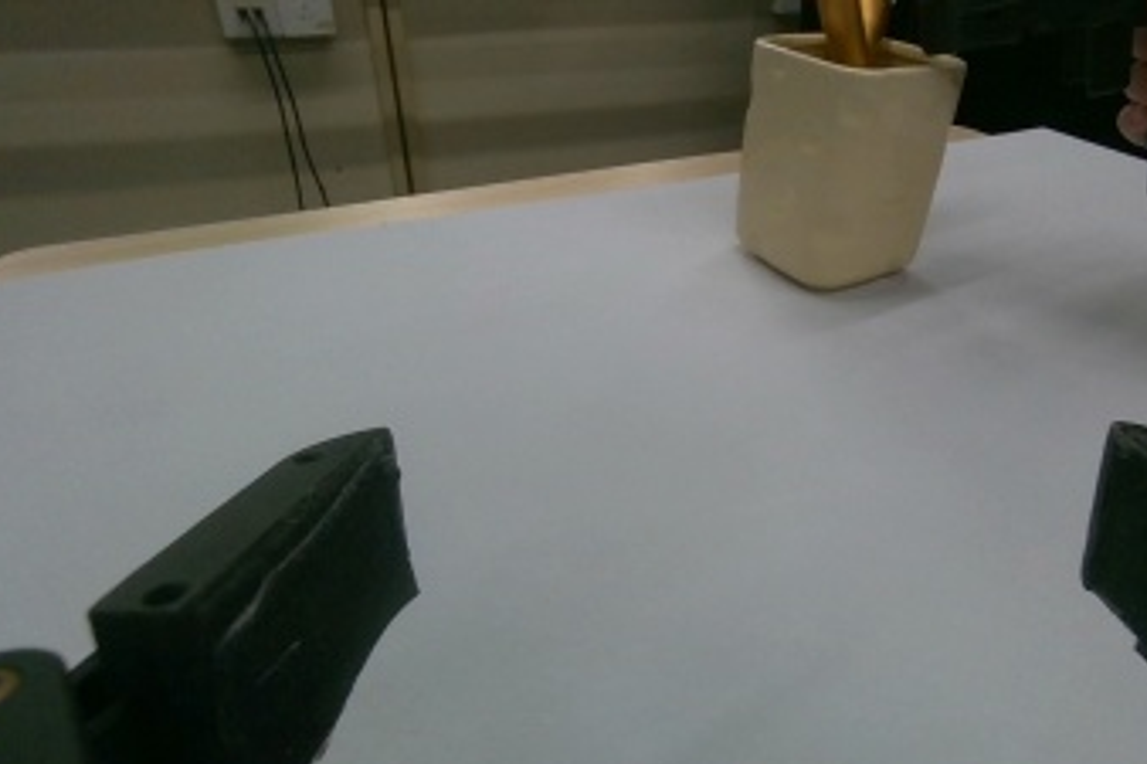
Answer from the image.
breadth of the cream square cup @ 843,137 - 9.5 cm
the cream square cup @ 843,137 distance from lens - 32.7 cm
